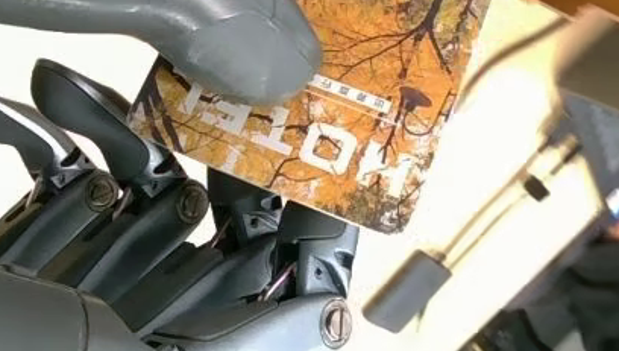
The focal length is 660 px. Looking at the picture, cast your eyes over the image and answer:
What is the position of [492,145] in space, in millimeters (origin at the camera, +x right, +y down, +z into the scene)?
(139, -23, 504)

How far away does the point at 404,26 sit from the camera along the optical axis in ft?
0.45

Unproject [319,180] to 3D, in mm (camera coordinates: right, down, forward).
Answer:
(2, 1, 130)

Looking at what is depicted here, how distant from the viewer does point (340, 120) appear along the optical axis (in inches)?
5.21

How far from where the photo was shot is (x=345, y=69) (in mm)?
134

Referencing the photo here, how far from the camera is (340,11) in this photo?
13.6cm

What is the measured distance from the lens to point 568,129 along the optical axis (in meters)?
0.54

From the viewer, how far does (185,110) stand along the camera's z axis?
0.13 m

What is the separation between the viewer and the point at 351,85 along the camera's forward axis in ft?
0.44

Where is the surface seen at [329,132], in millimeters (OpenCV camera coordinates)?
(4, -9, 132)

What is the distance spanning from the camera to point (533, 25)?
45.2cm

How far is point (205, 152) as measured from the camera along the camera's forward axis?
0.13 meters
